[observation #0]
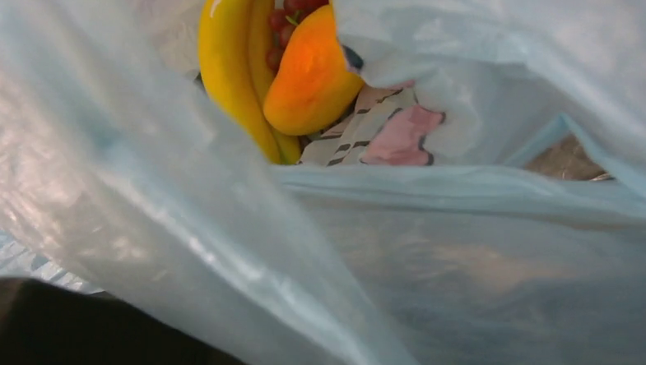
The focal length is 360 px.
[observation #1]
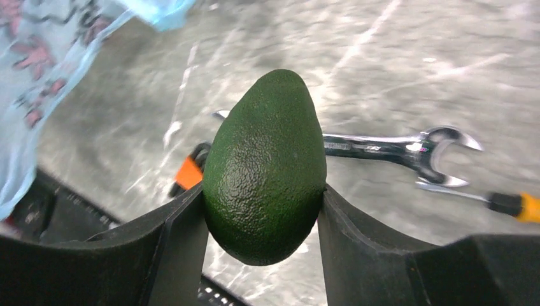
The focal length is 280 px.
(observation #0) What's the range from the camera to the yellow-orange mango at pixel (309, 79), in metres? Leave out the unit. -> 0.254
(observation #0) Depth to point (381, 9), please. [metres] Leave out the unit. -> 0.175
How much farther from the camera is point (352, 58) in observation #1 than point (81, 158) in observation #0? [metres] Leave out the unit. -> 0.130
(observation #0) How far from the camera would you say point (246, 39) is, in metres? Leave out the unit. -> 0.284
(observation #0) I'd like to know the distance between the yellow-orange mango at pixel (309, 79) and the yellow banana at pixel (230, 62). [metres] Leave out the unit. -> 0.071
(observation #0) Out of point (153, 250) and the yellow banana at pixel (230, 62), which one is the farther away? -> yellow banana at pixel (230, 62)
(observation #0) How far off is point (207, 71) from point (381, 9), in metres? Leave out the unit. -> 0.163
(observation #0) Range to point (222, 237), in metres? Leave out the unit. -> 0.090
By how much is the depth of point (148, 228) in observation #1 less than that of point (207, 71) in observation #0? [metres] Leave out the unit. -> 0.204
